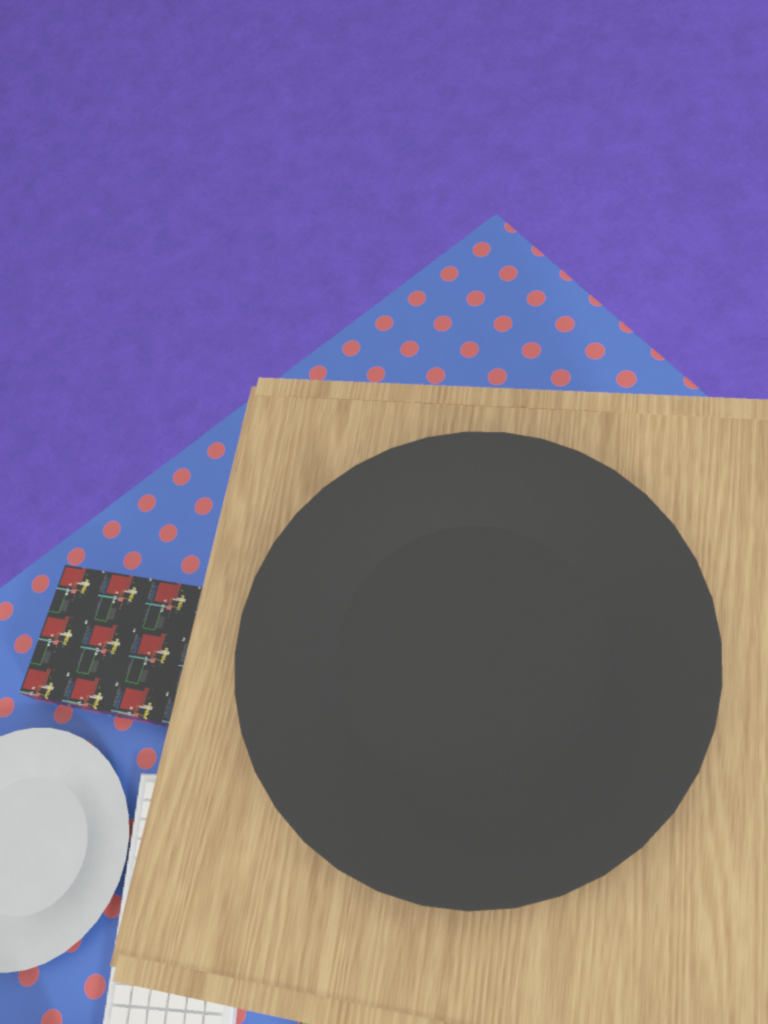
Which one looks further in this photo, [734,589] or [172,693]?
[172,693]

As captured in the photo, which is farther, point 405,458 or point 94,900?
point 94,900

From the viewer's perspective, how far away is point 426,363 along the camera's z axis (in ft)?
3.764

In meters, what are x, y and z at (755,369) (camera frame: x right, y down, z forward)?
(0.792, -0.304, 2.017)

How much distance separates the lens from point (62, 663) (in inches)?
41.10

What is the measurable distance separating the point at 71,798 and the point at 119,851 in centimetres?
8.7

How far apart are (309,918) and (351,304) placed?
6.401 ft

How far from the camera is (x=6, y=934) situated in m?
0.964

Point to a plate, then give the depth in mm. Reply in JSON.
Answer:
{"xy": [478, 671], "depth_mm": 501}

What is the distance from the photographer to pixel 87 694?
1.024 metres

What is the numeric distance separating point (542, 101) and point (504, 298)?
1513mm

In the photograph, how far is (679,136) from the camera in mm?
2298

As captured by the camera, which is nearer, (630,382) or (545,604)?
(545,604)

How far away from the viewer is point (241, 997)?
0.464 m

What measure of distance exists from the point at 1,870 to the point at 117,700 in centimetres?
21.2

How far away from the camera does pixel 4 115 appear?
9.223ft

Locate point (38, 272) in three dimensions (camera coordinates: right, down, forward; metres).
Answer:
(-0.925, -0.641, 2.534)

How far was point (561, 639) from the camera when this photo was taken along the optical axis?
19.64 inches
